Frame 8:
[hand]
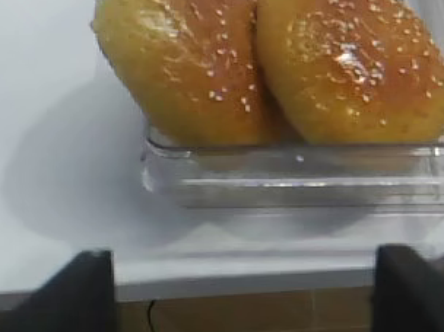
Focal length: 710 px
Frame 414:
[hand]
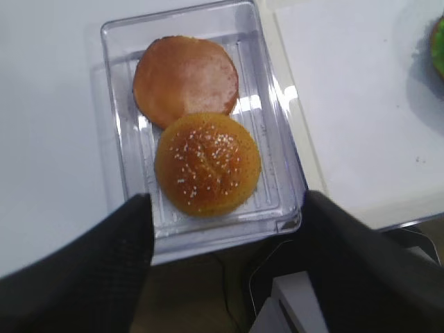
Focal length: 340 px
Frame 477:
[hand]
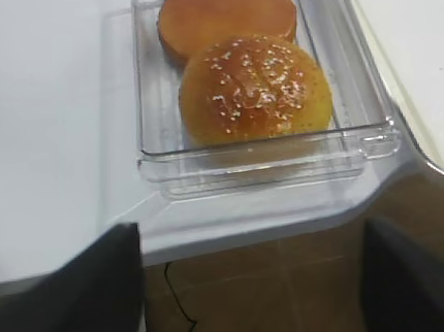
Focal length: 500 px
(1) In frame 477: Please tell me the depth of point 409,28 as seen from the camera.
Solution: 13.9 inches
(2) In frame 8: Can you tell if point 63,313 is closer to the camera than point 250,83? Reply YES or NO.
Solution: YES
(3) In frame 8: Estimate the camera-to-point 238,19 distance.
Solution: 10.6 inches
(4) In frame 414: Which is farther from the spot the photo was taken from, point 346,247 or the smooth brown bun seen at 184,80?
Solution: the smooth brown bun seen at 184,80
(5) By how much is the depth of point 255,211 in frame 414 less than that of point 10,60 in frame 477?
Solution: 2.2 inches
